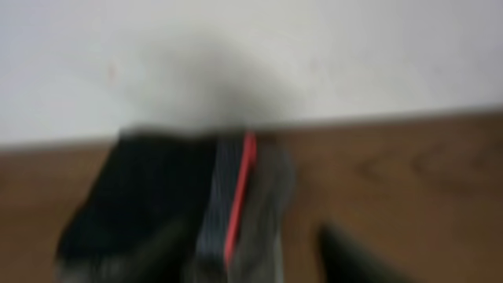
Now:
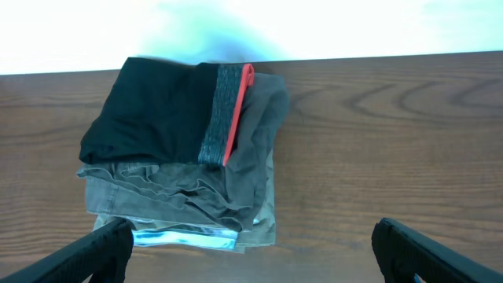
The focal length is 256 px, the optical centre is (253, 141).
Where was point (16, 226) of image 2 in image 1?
out of view
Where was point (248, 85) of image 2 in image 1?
[251, 162]
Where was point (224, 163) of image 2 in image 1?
[226, 258]
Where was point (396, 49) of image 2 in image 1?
[404, 108]
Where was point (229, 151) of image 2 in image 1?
[232, 242]
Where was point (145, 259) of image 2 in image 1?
out of view
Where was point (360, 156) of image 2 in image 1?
[379, 231]
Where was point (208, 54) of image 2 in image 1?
[207, 124]
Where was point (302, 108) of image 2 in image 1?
[309, 177]
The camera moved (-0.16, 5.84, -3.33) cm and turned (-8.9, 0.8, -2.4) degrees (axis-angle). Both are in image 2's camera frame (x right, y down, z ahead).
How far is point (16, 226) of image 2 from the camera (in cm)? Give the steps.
In image 1: out of view, so can't triangulate
Depth ≈ 41.6 cm
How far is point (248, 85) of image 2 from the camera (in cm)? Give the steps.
In image 1: (251, 162)
Lens distortion: small
Corrected for the turn = (251, 162) rotated by (8.9, -0.8, 2.4) degrees = (247, 122)
Disparity in y = 122 - 85 = 37 px
Pixels from centre = 122 - 141 = -19 px
Depth = (focal length × move down - pixels from centre × move ahead) / disparity = (256 × 5.84 - (-19) × (-3.33)) / 37 = (1495.04 - 63.27) / 37 = 1431.77 / 37 = 38.7 cm
